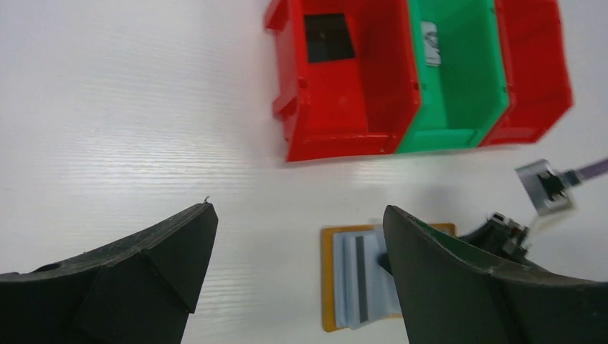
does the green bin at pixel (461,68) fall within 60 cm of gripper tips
yes
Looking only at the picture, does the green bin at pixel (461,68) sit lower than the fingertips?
no
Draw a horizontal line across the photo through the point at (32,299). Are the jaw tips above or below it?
above
